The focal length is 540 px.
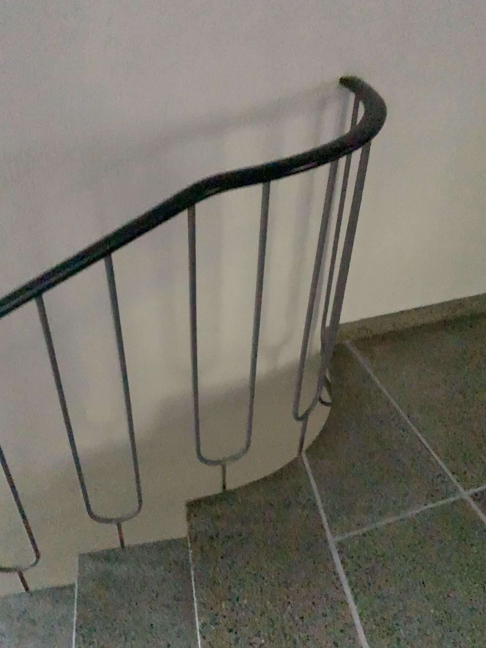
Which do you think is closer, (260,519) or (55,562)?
(260,519)

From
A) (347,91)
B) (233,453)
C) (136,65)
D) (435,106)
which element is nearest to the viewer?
(136,65)

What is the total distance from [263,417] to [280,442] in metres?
0.14

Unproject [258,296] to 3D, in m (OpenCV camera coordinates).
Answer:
(0.04, -0.05, 1.18)

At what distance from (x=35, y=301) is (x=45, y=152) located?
1.24 ft

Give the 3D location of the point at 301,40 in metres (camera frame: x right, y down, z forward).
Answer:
(0.14, -0.68, 1.32)

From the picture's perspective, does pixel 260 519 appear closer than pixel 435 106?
Yes

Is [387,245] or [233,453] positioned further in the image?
[233,453]

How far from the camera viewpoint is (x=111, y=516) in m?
2.02

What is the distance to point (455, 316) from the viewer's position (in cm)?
210

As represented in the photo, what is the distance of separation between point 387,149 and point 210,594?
130 centimetres

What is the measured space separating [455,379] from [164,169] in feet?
3.92

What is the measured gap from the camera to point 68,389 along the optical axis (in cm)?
172

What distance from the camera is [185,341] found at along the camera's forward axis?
5.94ft

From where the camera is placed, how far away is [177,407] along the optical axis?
1.96 meters

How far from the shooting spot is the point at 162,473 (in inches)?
84.1

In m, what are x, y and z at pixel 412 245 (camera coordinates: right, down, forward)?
(0.59, -0.25, 1.86)

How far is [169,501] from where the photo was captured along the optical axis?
224 centimetres

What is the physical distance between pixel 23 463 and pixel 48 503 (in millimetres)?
252

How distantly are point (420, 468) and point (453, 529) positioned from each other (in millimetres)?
193

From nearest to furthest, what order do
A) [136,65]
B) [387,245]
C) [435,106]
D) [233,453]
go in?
[136,65] → [435,106] → [387,245] → [233,453]

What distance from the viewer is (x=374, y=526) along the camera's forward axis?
4.63 ft

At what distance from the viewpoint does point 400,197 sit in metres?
1.72
